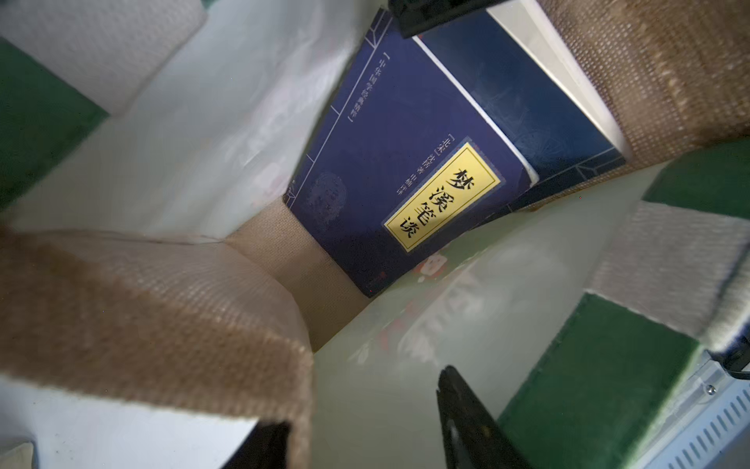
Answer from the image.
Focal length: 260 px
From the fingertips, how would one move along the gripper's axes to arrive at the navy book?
4.9 centimeters to the right, 6.3 centimeters up and 10.8 centimeters forward
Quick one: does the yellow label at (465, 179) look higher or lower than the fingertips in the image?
higher
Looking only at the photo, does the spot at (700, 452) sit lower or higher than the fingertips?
lower
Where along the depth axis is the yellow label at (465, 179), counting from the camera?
roughly 17.0 centimeters
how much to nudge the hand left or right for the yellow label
5.9 centimeters to the right
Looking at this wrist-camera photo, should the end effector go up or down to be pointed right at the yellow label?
up
